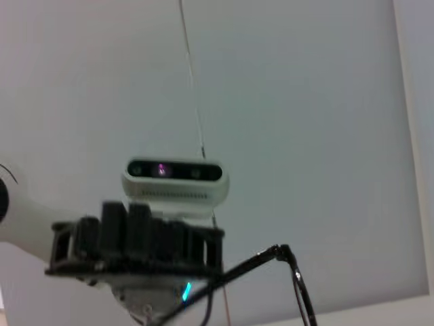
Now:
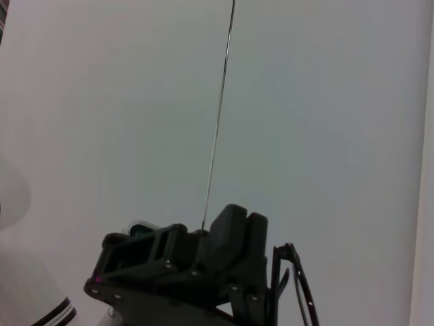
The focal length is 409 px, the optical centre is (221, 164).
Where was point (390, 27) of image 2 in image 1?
out of view
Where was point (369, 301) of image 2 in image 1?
[373, 174]
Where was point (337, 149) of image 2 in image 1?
[312, 38]
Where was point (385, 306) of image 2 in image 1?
[389, 174]
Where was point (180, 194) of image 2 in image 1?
[175, 126]
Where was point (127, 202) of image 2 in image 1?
[128, 147]
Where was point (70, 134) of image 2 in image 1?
[53, 98]
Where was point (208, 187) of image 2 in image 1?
[198, 112]
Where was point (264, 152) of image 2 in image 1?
[243, 63]
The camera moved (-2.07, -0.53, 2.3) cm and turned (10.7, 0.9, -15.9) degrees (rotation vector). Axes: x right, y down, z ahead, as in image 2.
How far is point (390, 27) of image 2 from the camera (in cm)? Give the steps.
Same point in image 1: out of view, so can't triangulate
Depth by eye ~ 70.2 cm
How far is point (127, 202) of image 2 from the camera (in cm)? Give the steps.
Same point in image 1: (128, 147)
Lens distortion: small
Corrected for the turn = (128, 147) rotated by (-10.7, -0.9, 15.9) degrees = (119, 197)
Shift in x = 119 - 127 = -8 px, too small to triangulate
Depth by eye ~ 68.6 cm
